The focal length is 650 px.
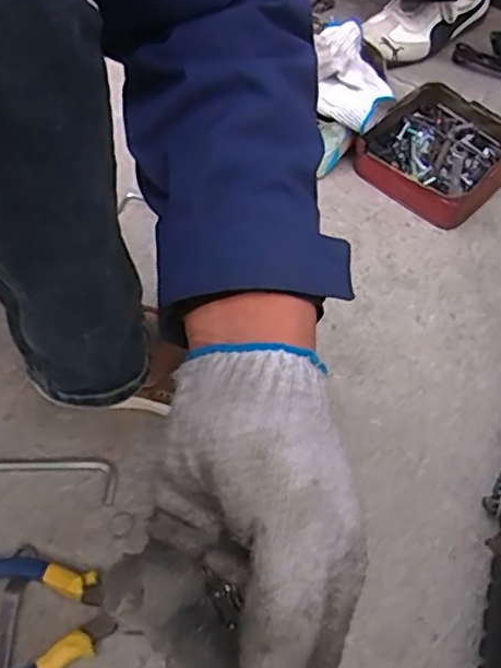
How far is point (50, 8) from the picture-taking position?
0.244 m

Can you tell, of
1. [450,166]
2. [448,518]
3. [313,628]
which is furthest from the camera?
[450,166]

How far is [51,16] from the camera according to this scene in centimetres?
24.7

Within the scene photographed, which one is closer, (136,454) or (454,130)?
(136,454)

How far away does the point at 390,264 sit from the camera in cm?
69.9

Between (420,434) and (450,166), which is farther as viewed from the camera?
(450,166)

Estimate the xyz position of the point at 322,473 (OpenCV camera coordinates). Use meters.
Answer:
(0.027, 0.051, 0.248)

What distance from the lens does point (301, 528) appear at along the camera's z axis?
23.6 cm

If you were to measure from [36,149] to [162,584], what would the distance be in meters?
0.187

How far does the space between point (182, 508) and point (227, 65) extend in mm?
206

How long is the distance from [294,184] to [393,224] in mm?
441

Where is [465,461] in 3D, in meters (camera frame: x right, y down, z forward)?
(0.192, 0.113, 0.580)

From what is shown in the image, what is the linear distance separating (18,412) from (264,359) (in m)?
0.440

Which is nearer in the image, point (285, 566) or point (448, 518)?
point (285, 566)

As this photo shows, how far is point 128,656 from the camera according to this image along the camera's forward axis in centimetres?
53.3

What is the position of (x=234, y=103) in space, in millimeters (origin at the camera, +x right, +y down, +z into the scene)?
(-8, -112, 306)

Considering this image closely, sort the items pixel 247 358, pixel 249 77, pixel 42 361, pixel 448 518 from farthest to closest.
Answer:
1. pixel 448 518
2. pixel 42 361
3. pixel 249 77
4. pixel 247 358

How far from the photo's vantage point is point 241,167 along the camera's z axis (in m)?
0.301

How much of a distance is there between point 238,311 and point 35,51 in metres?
0.134

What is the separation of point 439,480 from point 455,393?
8.9 centimetres

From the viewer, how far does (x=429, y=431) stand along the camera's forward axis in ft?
1.955

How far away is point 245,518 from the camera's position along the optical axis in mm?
244

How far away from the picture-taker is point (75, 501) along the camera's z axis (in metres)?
0.595
